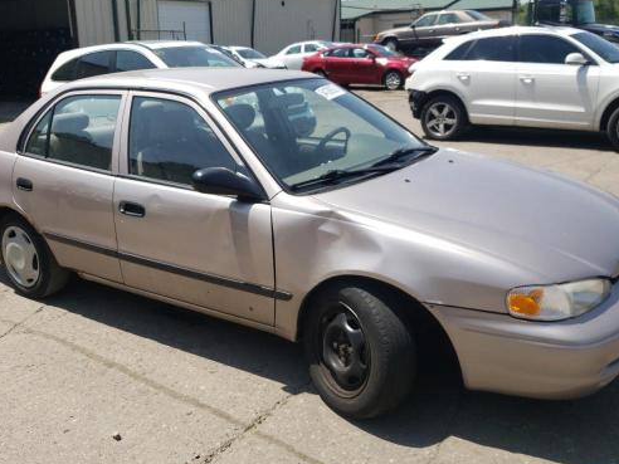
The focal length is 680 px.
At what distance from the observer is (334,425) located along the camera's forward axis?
10.5ft

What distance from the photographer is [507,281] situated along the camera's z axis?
9.12 feet

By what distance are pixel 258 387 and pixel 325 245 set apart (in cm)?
93

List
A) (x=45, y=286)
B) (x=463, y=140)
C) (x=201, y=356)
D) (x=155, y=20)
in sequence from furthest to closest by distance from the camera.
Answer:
1. (x=155, y=20)
2. (x=463, y=140)
3. (x=45, y=286)
4. (x=201, y=356)

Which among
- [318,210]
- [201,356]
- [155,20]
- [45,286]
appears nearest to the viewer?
[318,210]

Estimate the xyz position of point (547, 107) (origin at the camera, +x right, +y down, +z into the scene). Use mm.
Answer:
(3391, -1769, 9758)

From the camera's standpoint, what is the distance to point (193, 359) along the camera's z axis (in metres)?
3.91

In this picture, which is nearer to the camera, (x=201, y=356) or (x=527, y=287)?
(x=527, y=287)

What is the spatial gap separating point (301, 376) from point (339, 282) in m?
0.78

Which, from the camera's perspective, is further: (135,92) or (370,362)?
(135,92)

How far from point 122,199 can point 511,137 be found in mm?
8442

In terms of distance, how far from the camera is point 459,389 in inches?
137

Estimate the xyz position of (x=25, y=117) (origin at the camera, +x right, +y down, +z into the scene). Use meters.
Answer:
(-1.98, -0.80, 4.72)

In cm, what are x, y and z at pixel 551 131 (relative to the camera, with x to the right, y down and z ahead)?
(397, -165, 1125)

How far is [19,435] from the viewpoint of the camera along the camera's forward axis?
3210 mm

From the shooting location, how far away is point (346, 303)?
3102 mm

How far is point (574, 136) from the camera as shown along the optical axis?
10.8 m

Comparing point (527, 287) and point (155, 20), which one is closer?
point (527, 287)

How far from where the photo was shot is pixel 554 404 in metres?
3.31

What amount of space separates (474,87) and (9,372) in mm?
8284

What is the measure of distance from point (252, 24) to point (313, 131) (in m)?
26.6

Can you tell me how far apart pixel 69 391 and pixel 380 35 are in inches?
1105

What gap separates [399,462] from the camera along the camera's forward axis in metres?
2.92
